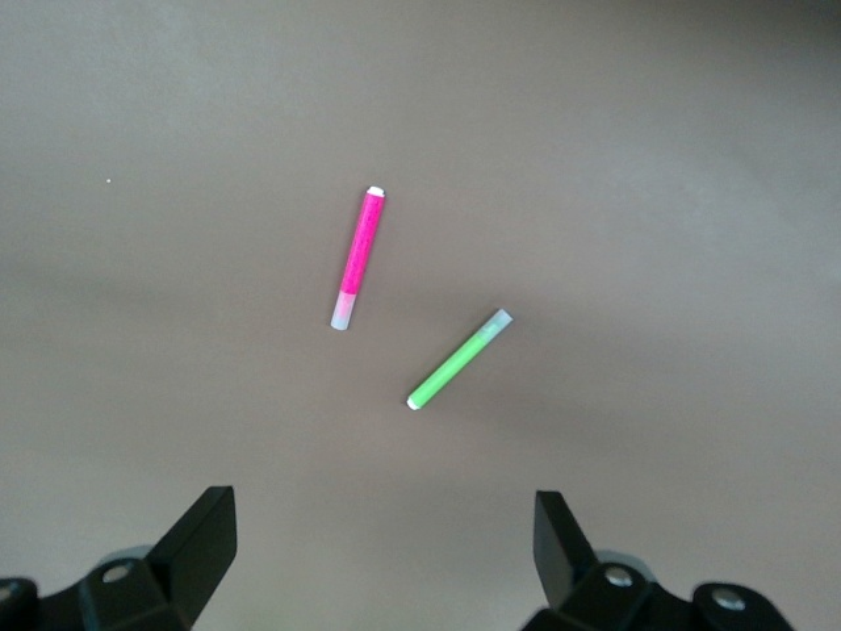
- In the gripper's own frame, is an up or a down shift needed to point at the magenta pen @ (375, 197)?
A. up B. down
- A
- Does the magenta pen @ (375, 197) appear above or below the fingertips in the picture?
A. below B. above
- B
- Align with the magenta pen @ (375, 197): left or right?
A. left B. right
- A
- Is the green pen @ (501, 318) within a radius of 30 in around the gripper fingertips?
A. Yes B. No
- A
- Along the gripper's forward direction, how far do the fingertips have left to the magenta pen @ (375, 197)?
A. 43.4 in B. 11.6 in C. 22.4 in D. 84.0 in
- B
